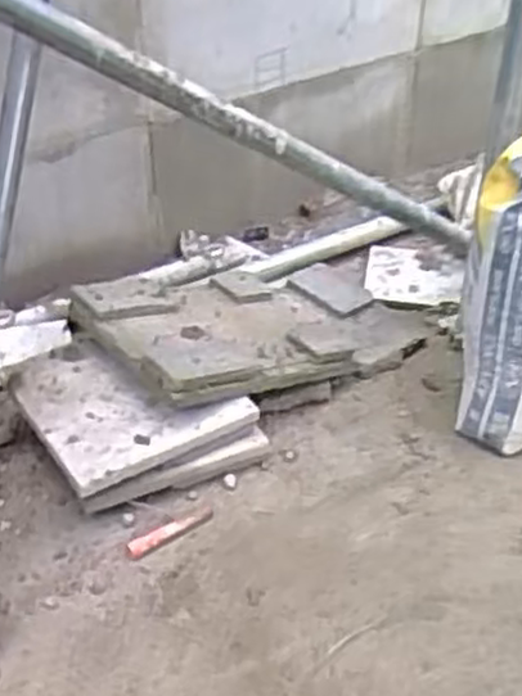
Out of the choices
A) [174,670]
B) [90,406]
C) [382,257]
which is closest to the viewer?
[174,670]

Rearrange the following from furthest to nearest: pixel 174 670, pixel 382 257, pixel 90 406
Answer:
pixel 382 257 > pixel 90 406 > pixel 174 670

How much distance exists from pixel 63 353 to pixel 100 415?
19.6 cm

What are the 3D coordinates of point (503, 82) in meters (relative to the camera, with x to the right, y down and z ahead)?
(0.379, -0.418, 1.511)

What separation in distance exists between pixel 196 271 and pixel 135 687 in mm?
945

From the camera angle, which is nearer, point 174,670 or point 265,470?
point 174,670

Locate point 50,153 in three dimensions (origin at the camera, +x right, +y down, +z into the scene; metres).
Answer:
(-0.418, -0.384, 1.823)

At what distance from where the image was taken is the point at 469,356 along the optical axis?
1569 mm

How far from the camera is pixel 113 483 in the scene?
1.440 m

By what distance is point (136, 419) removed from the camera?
4.907 ft

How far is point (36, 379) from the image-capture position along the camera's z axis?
1567 millimetres

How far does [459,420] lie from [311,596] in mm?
436

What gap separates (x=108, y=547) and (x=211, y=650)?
0.241 meters

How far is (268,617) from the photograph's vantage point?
4.305 ft

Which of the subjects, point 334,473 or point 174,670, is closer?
point 174,670

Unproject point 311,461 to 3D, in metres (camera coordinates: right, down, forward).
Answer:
(0.084, 0.194, 1.579)

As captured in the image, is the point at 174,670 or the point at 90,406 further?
the point at 90,406

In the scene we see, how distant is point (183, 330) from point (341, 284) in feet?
1.502

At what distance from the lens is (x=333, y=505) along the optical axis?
1.495m

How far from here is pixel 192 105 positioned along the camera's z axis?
4.299ft

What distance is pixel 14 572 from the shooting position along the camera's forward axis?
4.499 feet

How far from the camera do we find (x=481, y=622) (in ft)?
4.301

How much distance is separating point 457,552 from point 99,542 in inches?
21.39
